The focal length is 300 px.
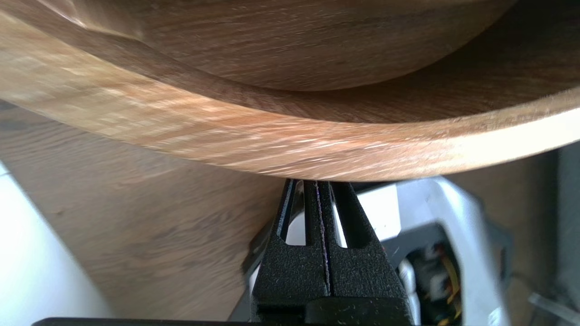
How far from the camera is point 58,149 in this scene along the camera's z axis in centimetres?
57.8

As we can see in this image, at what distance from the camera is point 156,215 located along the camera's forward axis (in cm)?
67.8

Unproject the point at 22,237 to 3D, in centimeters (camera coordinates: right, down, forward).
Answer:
(-55.6, 14.1, 60.3)

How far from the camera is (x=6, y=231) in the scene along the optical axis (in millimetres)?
578

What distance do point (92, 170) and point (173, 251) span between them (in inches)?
10.35

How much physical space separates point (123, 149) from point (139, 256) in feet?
0.916

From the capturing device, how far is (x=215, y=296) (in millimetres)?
815

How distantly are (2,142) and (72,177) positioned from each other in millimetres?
126

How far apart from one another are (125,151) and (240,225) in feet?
1.023

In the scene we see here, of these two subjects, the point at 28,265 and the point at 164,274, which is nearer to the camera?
the point at 28,265

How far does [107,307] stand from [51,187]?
13.72 inches

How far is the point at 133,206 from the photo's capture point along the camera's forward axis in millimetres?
658

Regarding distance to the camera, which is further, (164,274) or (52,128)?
(164,274)

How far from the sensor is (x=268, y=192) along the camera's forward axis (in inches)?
28.11

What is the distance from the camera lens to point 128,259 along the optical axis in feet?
2.333

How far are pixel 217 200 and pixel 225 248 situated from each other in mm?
144

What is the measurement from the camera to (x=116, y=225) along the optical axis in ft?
2.192

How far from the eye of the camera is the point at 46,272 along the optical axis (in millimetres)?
625

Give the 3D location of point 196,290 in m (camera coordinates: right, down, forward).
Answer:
(-0.254, 0.328, 0.792)

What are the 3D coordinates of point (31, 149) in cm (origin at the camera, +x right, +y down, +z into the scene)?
(-50.8, -3.8, 56.8)
